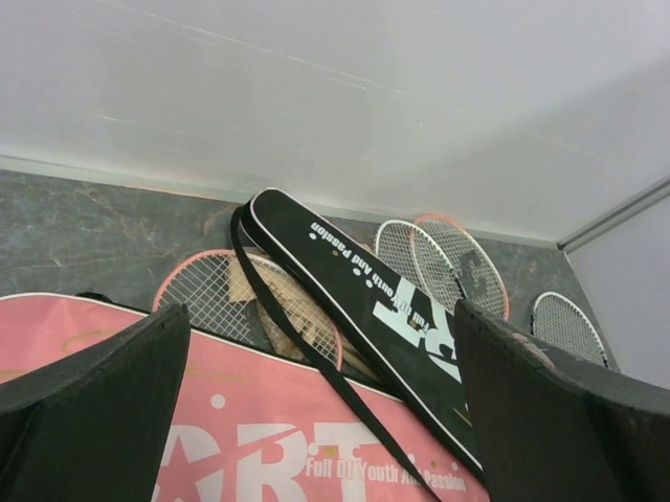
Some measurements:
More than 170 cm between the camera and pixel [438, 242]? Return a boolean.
False
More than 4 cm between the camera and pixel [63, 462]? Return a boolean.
True
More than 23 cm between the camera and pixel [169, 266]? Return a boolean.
True
